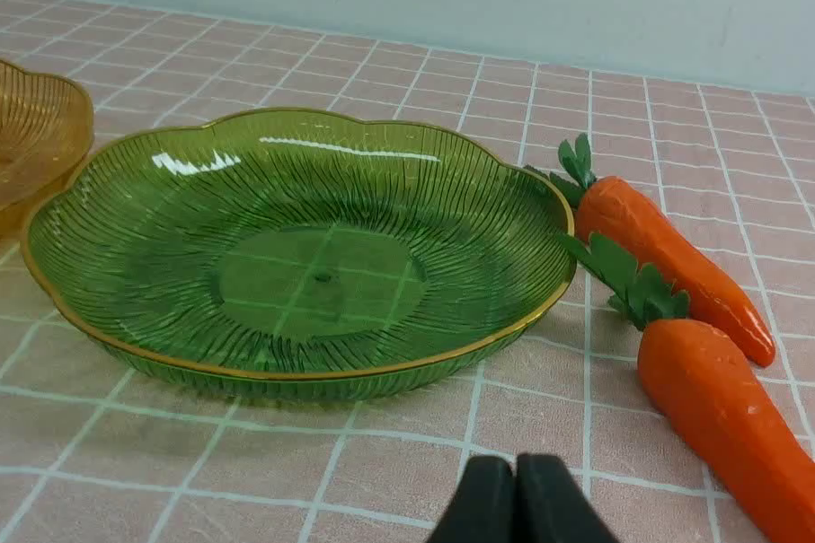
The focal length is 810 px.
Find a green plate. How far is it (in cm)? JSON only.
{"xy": [164, 228], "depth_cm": 40.8}
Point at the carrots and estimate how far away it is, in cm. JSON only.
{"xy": [677, 255], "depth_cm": 40.5}
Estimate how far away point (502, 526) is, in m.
0.093
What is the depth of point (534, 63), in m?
0.715
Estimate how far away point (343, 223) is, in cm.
45.0
